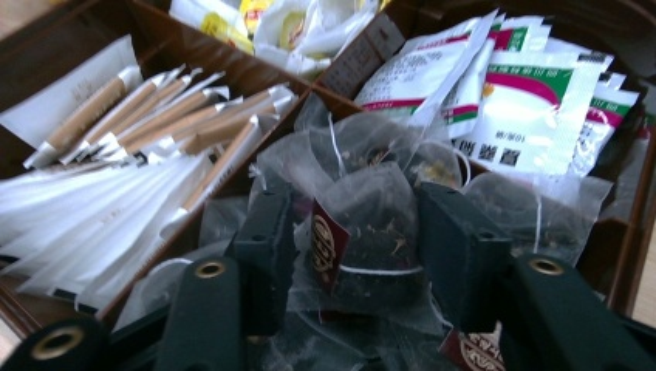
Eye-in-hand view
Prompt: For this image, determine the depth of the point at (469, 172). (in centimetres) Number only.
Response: 12.1

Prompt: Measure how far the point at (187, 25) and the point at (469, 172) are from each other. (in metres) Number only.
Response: 0.153

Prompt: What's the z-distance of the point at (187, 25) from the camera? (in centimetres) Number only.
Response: 17.1

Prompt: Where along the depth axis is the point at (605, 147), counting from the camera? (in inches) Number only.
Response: 5.7

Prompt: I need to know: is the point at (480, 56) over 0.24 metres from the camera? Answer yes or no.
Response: No.

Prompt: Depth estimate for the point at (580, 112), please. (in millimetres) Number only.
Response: 140

